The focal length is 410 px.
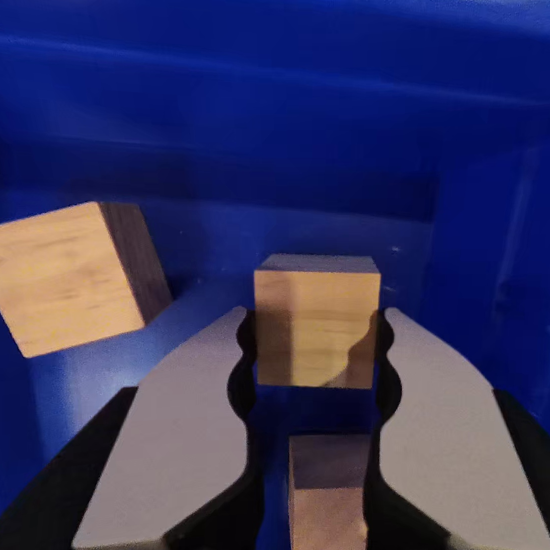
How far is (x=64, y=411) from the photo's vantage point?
176 mm

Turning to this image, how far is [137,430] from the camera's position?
0.080 meters

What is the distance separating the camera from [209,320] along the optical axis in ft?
0.557

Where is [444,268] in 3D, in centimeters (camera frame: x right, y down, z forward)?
(6.6, 0.0, 15.2)

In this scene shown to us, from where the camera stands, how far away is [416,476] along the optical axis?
0.064 metres

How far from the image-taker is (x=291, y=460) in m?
0.156

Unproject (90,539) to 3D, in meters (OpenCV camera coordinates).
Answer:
(-0.028, 0.041, 0.059)

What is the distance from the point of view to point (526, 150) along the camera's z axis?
0.362ft

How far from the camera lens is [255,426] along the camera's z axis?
0.578ft

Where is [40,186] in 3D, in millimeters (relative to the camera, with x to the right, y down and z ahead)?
(-82, -28, 163)

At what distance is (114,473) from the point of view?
7.0cm

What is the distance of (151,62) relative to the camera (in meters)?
0.090
